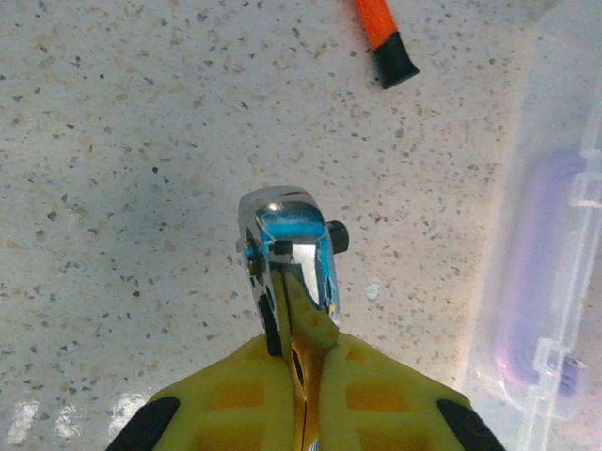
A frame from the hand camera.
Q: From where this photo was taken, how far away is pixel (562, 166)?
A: Maybe 194 millimetres.
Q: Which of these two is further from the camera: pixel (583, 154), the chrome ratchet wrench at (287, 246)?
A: The more distant is pixel (583, 154).
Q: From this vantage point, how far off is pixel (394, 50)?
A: 143 millimetres, roughly.
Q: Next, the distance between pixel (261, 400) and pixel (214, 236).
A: They're about 83 millimetres apart.
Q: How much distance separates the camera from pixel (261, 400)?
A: The depth is 65 millimetres.
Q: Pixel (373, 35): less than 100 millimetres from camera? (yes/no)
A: no
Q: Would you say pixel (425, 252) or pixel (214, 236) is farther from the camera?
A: It's pixel (425, 252).
